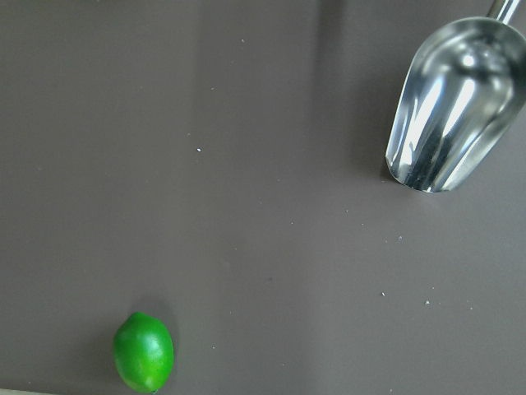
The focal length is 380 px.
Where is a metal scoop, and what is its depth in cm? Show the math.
Pixel: (463, 96)
Edge pixels: (436, 191), (486, 17)
Span in the image = sqrt((486 - 436)**2 + (191 - 17)**2) = 181 px
Actual span ~ 14.6 cm
Depth = focal length * actual span / span in the image = 380 * 14.6 / 181 = 30.7 cm
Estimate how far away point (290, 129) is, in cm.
37.3
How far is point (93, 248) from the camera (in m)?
0.399
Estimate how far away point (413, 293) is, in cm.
35.0
